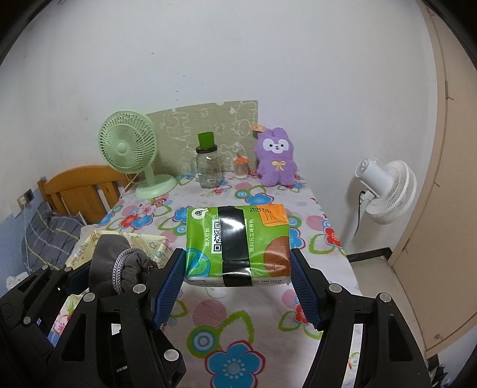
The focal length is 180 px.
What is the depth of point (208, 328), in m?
0.241
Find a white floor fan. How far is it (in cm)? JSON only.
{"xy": [385, 188], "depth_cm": 54.7}
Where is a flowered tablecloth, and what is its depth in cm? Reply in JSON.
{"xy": [238, 343], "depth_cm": 21.8}
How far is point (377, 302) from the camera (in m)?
0.056
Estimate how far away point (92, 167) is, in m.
0.690
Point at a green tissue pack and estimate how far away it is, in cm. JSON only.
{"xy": [236, 243], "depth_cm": 11.6}
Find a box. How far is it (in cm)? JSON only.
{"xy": [148, 239], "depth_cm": 28.9}
